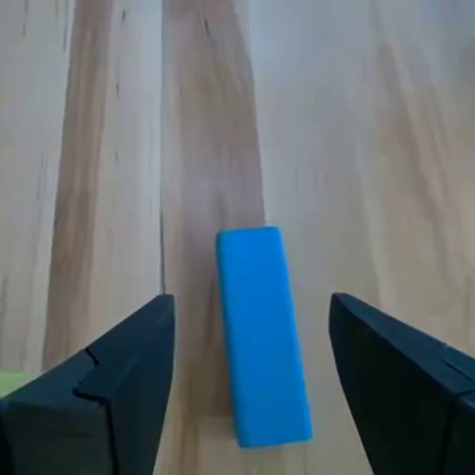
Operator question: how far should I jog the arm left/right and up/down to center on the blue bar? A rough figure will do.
0 cm right, then 3 cm down
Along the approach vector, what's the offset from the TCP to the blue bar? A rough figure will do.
around 3 cm
